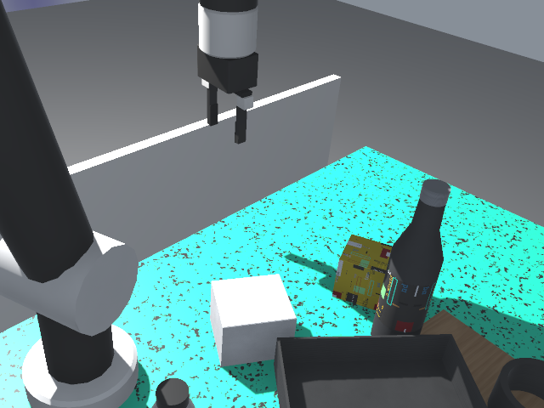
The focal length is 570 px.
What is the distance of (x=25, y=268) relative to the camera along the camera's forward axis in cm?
50.2

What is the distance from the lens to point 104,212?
2.826 feet

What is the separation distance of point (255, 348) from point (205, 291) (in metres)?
0.141

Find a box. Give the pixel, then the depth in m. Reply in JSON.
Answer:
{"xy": [250, 318], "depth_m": 0.656}

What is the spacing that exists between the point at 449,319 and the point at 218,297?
322 millimetres

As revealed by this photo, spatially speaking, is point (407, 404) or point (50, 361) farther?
point (407, 404)

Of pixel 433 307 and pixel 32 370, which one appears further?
pixel 433 307

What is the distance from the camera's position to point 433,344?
2.270ft

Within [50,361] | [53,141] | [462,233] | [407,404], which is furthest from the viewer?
[462,233]

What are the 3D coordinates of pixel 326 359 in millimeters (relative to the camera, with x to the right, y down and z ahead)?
(66, 188, 687)

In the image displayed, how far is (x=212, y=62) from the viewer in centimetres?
71.1

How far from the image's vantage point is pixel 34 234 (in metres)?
0.464

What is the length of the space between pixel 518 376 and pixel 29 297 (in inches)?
21.43

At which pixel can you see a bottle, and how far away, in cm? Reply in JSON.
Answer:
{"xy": [413, 266], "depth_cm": 63.9}

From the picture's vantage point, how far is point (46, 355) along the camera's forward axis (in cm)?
58.9

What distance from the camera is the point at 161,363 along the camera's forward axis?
2.212 ft

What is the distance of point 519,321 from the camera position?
785 millimetres

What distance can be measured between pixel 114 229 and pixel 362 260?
39.2 cm

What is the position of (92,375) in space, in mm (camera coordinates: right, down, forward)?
(-189, 180, 600)
